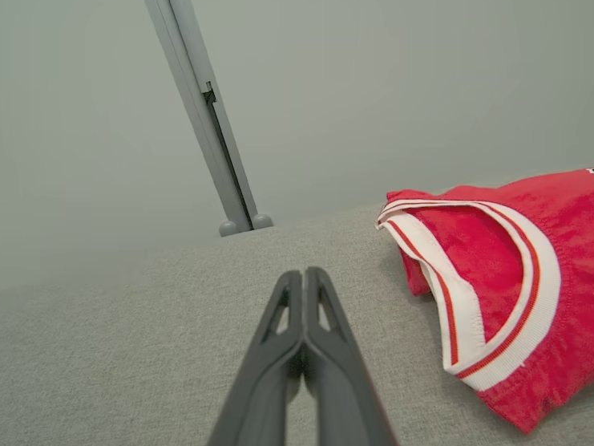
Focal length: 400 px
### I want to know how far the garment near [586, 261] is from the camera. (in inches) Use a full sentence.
From the lens, the garment near [586, 261] is about 8.0 inches away.

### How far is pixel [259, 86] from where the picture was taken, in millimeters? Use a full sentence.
From the lens, pixel [259, 86] is about 679 millimeters away.

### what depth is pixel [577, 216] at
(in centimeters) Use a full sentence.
Measured from the camera, pixel [577, 216] is 23.1 centimeters away.

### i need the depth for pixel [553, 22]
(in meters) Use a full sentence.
The camera sees pixel [553, 22] at a depth of 0.637 meters.

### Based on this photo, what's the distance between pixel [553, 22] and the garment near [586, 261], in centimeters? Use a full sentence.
The 3D distance between pixel [553, 22] and the garment near [586, 261] comes to 61.0 centimeters.

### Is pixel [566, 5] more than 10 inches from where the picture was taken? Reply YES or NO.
YES

